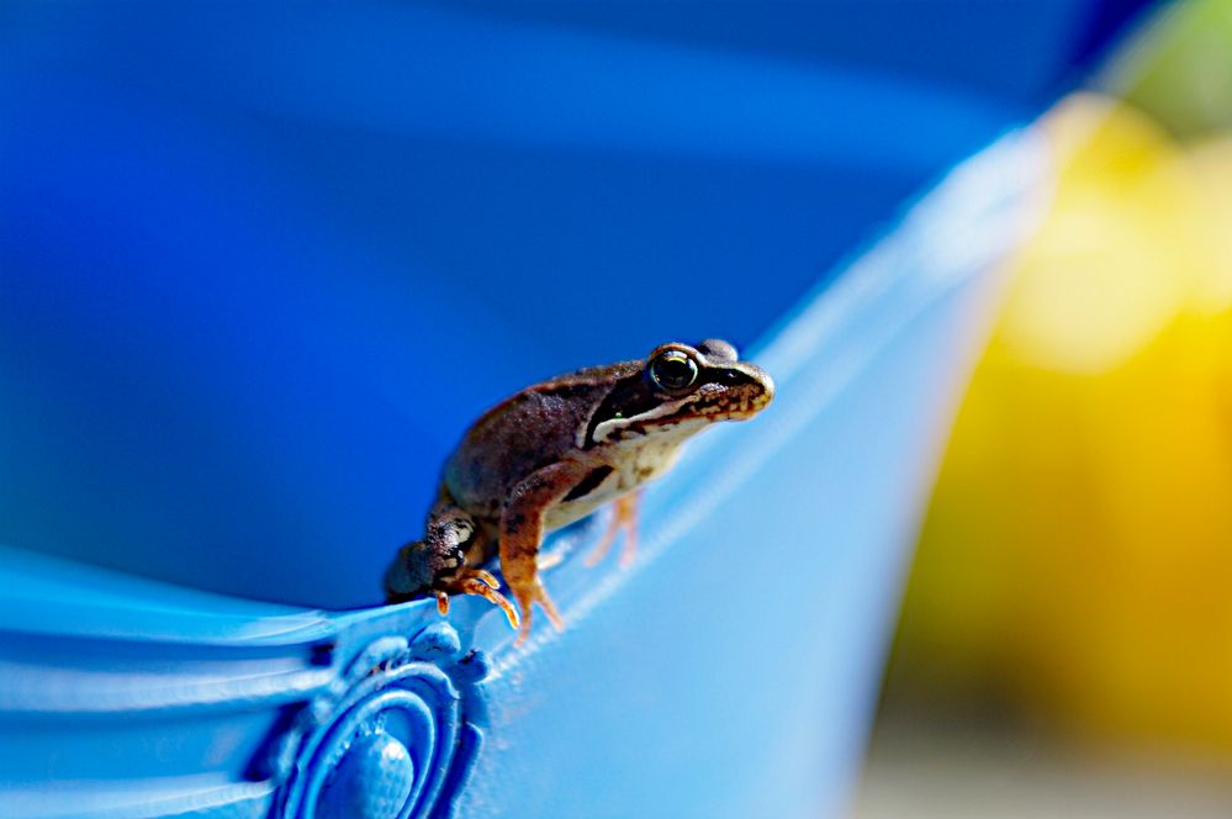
> depth of the frog at <565, 469>
(Unit: centimetres) Use a full sentence.
The estimated depth of the frog at <565, 469> from the camera is 15.9 cm.
> Depth to the surface at <461, 688>, please. (Unit: centimetres) Use a full sentence.
The camera sees the surface at <461, 688> at a depth of 14.4 cm.
> Find the distance between the surface at <511, 468> and the frog at <565, 469>. (Unit: centimetres) Use a full sentence.
In the real scene, the surface at <511, 468> and the frog at <565, 469> are separated by 0.6 cm, point to point.
> Between the surface at <273, 645> and the surface at <687, 575>, how much farther out is the latter? (Unit: centimetres) Use a full sentence.
Taking the surface at <273, 645> as the reference, the surface at <687, 575> is farther away by 4.9 cm.
> From this vantage point, how far off is the surface at <511, 468>? (Unit: centimetres) Use a full sentence.
The estimated depth of the surface at <511, 468> from the camera is 16.1 cm.
> Say how far the surface at <687, 575> is from the surface at <273, 645>. (Unit: centimetres) Use a full sentence.
In the real scene, the surface at <687, 575> and the surface at <273, 645> are separated by 6.0 cm, point to point.
